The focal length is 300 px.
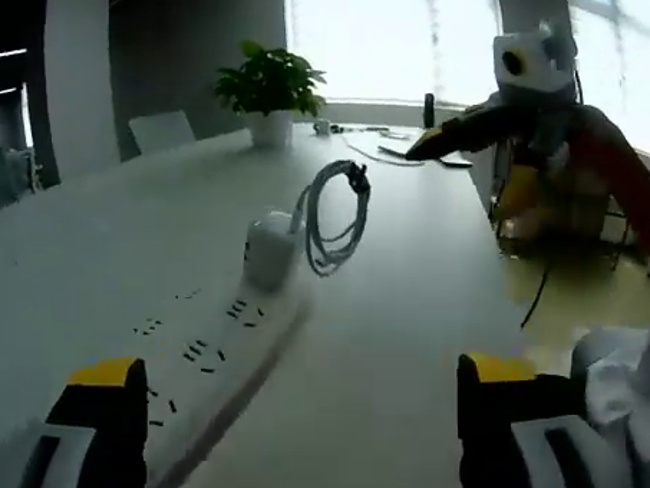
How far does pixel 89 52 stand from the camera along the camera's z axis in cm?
167.9

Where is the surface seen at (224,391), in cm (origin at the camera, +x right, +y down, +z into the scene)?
(-5.2, 8.1, 14.5)

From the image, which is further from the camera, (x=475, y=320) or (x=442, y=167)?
(x=442, y=167)

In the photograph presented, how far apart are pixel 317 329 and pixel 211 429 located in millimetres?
109

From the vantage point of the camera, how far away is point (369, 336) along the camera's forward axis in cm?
21.4

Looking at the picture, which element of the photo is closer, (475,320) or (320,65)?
(475,320)

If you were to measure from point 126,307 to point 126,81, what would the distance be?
145.13 inches

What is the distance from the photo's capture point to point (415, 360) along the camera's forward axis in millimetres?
191

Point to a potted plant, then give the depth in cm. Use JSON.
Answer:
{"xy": [271, 86], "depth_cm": 81.5}

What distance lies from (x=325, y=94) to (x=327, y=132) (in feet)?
3.890

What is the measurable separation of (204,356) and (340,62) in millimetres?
2427

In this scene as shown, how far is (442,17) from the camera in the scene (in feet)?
5.536

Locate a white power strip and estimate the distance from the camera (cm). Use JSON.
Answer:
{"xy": [205, 358], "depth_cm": 15.9}

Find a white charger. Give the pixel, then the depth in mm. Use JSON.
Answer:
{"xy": [271, 247], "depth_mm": 198}

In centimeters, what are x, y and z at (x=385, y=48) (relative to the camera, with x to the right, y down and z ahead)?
(49.5, -146.7, 193.0)

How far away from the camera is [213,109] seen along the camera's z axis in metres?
2.497

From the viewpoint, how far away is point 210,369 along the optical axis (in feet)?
0.500

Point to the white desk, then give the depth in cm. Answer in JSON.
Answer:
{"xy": [396, 336], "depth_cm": 21.3}

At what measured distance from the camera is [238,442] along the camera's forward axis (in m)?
0.135

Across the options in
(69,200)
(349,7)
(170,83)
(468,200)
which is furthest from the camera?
(170,83)

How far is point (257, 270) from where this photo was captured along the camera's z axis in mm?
210
